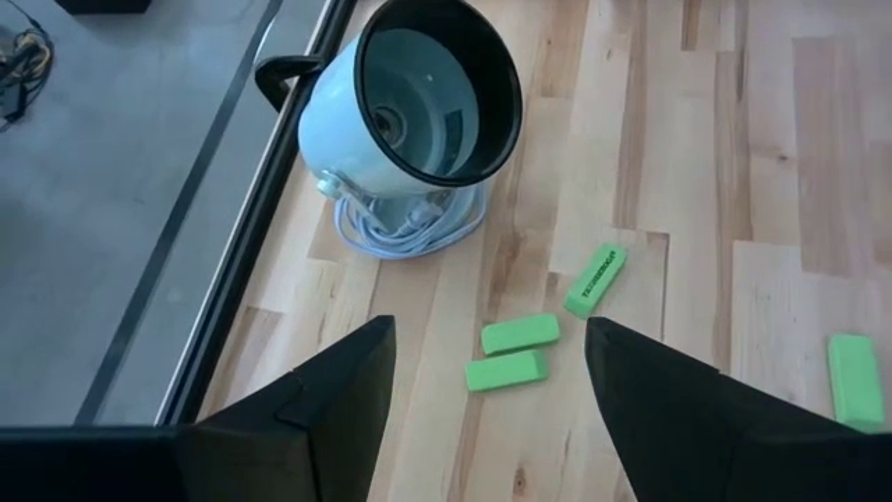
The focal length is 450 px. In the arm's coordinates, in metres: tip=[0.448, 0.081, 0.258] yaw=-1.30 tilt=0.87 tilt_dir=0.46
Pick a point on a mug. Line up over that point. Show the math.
Mug: at (417, 96)
Spot straight below the gripper: (542, 443)
Error right in the picture ≈ -0.066 m
Error up in the picture ≈ 0.238 m
Picture right, in the arm's axes = (cos(yaw), sin(yaw)) = (cos(-1.30), sin(-1.30)) = (0.267, -0.964)
Picture up, in the arm's axes = (-sin(yaw), cos(yaw)) = (0.964, 0.267)
Move = error right × picture right + error up × picture up = -0.066 × (0.267, -0.964) + 0.238 × (0.964, 0.267) = (0.212, 0.127) m
New position = tip + move = (0.448, 0.081) + (0.212, 0.127) = (0.660, 0.208) m
Length of the move = √(0.212² + 0.127²) = 0.247 m
Lined up before the move (within 0.02 m)? 0.247 ≥ 0.02, so no
